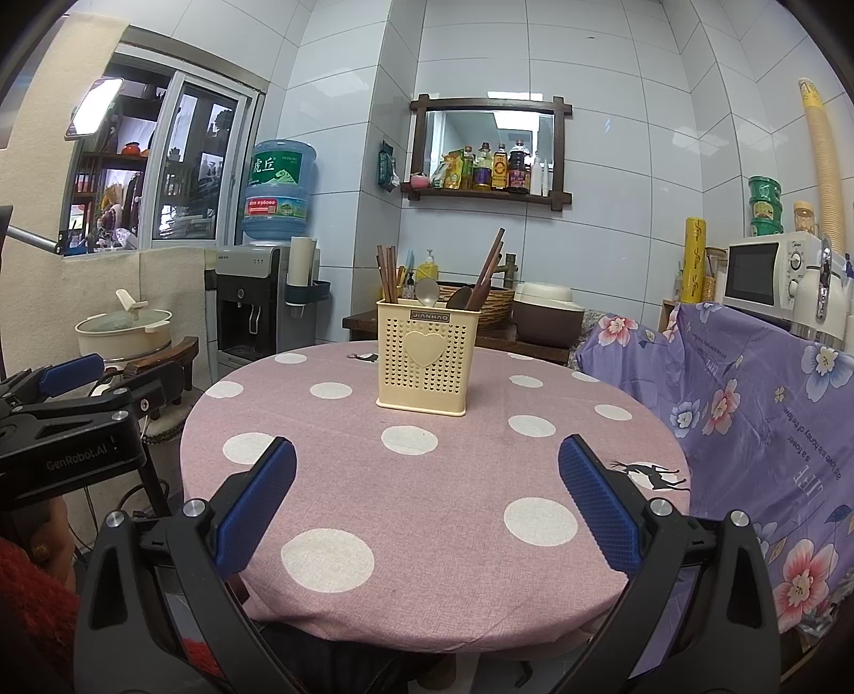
Going straight from the spoon at x=425, y=288 to the utensil holder at x=425, y=345 covers 86 millimetres.
The width across the utensil holder at x=425, y=345 works out to 132 millimetres.
